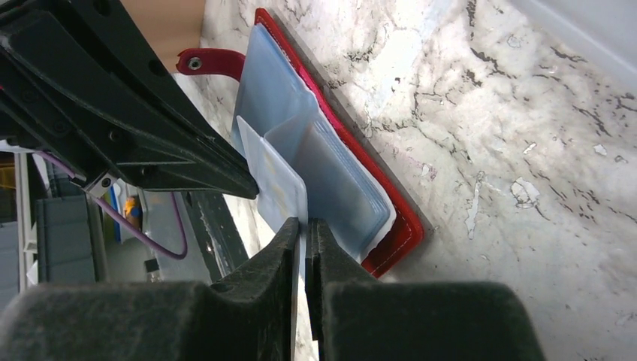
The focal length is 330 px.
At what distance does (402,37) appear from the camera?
0.122m

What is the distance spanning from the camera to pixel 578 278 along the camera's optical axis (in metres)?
0.088

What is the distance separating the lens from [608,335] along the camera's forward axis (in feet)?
0.276

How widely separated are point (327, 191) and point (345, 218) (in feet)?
0.053

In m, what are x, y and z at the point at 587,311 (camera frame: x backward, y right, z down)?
(-0.087, 0.072, 0.035)

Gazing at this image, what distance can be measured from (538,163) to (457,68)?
39 millimetres

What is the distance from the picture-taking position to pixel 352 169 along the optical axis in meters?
0.144

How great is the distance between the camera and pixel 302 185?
5.40 inches

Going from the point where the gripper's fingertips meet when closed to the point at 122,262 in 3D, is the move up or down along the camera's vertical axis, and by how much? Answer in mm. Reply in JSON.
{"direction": "down", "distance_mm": 493}

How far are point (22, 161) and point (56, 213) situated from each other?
1.809 feet

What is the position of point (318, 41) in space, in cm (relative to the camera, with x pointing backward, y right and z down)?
(-16.2, -0.1, -7.0)

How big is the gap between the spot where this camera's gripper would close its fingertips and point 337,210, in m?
0.016

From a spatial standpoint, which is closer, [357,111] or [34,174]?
[357,111]

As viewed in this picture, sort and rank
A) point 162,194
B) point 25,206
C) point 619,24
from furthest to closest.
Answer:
point 25,206 → point 162,194 → point 619,24

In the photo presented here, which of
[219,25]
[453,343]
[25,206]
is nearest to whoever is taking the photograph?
[453,343]

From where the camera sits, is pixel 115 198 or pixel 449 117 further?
pixel 115 198

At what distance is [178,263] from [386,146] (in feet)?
1.657

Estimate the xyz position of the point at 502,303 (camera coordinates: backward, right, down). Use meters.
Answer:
(-0.032, 0.018, 0.012)

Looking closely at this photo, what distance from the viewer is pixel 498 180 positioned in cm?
10.1

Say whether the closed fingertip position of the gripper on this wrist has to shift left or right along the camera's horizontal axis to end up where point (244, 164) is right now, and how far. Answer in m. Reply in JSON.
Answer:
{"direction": "left", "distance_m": 0.035}

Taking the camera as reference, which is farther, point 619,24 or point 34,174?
point 34,174

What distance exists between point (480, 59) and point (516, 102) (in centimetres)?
1.8

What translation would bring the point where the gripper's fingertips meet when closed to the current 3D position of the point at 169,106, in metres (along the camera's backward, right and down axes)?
(-0.015, -0.070, -0.057)

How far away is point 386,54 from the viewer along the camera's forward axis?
0.130 meters

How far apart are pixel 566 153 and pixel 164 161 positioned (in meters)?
0.176

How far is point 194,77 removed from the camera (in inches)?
13.21

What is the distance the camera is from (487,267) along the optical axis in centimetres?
10.8
